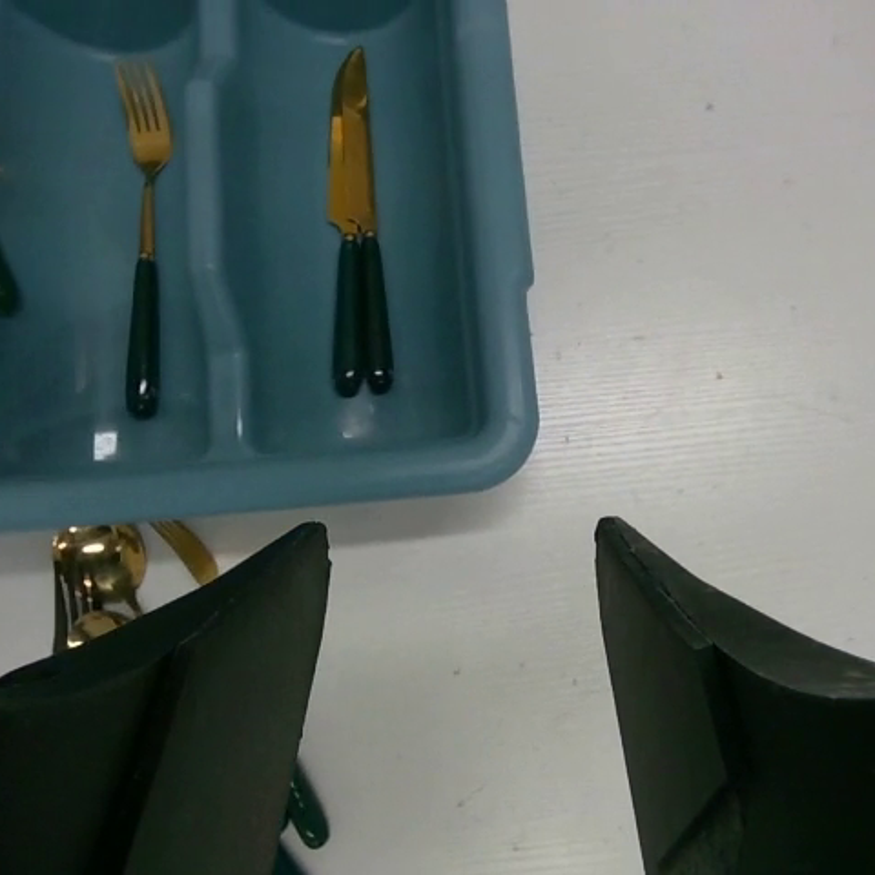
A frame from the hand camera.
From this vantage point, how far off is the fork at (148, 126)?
38.4 cm.
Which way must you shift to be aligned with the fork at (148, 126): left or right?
Left.
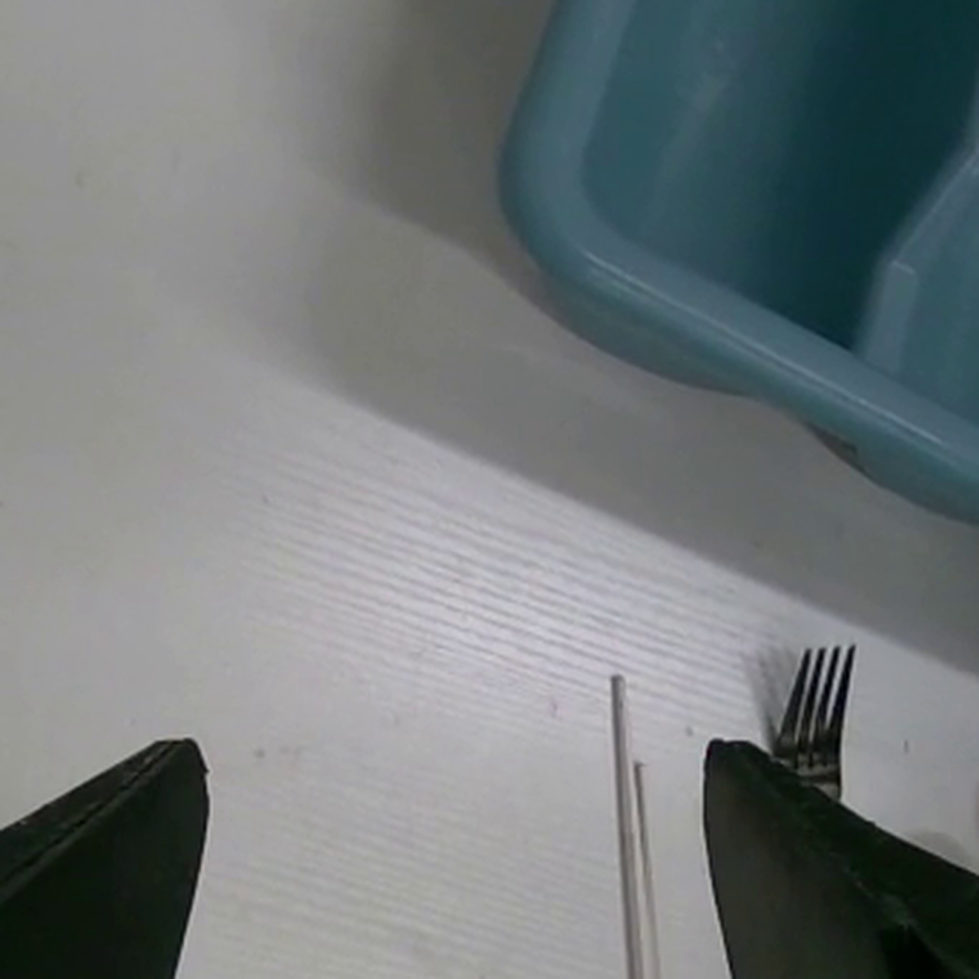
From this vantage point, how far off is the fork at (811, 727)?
38.1 cm.
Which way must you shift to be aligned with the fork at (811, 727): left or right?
Right.
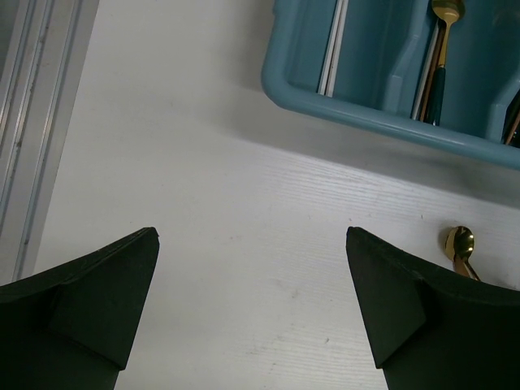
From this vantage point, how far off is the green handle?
37.1 cm.
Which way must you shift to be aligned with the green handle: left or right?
Right.
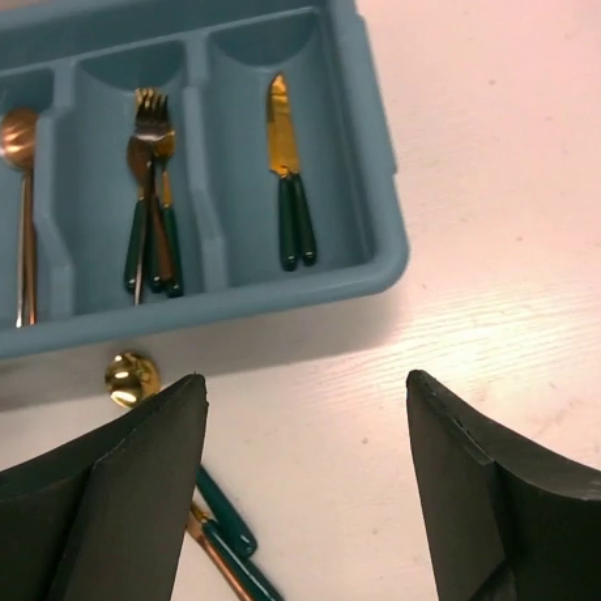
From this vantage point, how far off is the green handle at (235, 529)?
36.4 cm.
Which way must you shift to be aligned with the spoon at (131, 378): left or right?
Left.
